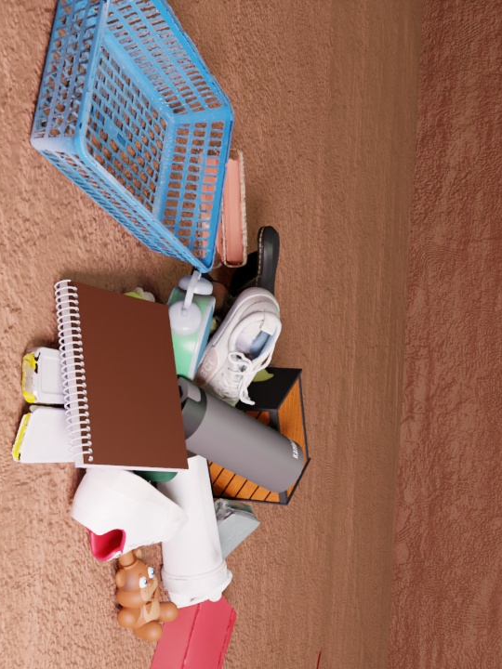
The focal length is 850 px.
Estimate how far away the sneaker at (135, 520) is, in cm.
105.7
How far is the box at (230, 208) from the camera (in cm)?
131.8
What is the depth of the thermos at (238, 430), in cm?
118.9
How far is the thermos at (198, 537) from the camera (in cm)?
121.9
